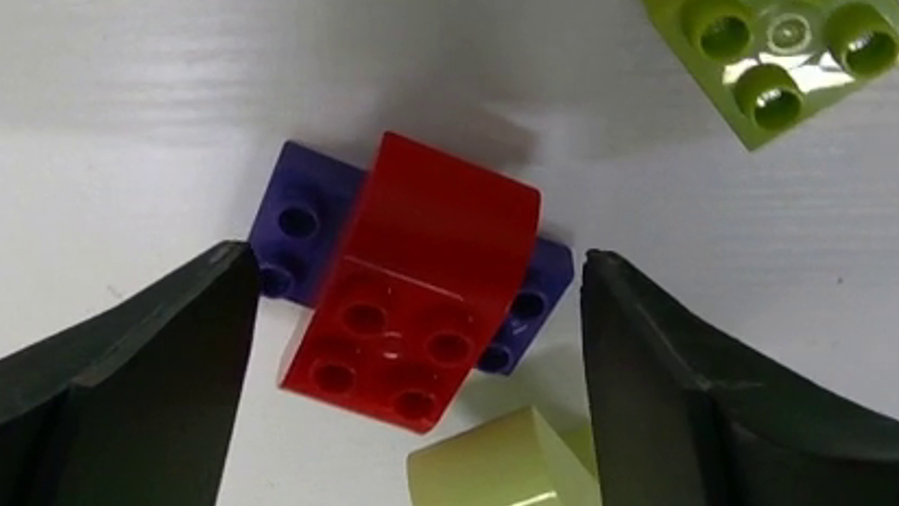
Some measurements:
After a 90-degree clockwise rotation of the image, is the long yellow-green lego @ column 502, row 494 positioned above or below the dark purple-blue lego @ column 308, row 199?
below
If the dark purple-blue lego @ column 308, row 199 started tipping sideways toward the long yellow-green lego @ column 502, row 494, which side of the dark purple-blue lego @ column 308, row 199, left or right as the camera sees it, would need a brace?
right
